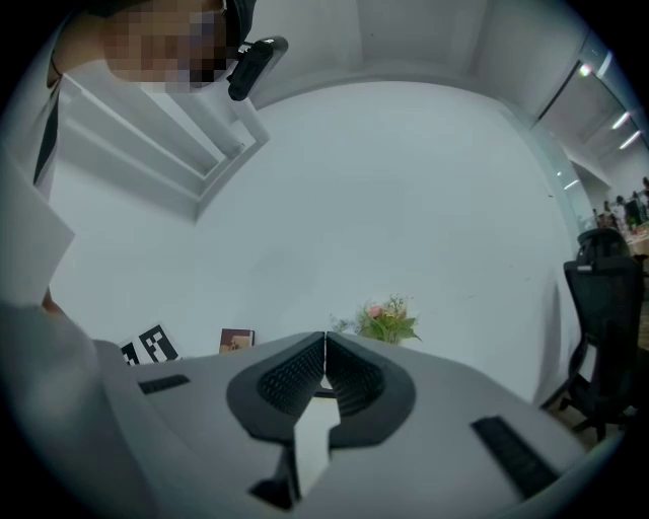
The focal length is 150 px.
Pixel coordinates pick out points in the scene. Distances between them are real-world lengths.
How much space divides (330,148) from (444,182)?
48.4 centimetres

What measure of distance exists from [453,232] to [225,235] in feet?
2.895

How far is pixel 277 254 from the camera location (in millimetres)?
537

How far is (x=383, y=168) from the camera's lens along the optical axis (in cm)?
51.6

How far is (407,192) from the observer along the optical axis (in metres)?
0.481

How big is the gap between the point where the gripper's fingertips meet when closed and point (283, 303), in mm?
428

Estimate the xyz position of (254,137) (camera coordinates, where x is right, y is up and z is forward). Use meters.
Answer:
(-0.370, 0.628, 0.653)

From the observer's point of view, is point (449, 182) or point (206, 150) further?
point (206, 150)

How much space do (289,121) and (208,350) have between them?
122.8 cm

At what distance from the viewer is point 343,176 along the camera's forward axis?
54.4cm

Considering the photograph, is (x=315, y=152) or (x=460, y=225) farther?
(x=315, y=152)

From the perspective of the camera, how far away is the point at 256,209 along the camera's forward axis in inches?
23.49

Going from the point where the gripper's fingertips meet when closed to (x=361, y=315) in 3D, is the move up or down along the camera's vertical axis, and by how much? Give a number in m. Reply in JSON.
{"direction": "down", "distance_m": 0.115}

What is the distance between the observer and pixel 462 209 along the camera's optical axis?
41.7 centimetres

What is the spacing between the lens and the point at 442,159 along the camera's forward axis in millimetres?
465

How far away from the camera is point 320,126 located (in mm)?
633

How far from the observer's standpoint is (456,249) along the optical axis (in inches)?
16.00

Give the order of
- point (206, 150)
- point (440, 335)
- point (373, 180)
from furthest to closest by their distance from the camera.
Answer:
point (206, 150) > point (373, 180) > point (440, 335)

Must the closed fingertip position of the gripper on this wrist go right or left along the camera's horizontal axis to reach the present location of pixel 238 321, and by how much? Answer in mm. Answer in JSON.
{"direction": "left", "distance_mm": 317}

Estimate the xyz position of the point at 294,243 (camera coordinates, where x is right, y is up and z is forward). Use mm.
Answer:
(-103, 41, 532)

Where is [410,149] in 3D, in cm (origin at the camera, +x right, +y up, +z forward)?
(35.5, 43.6, 50.7)

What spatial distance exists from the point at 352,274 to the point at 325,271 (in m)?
0.089

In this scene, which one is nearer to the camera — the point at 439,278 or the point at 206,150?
the point at 439,278

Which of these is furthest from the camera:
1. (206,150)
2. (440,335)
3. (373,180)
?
(206,150)

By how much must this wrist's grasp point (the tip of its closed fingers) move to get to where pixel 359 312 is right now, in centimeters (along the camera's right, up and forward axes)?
(11.1, -11.5, 32.0)

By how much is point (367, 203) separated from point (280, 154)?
0.485 meters

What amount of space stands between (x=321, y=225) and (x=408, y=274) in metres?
0.324
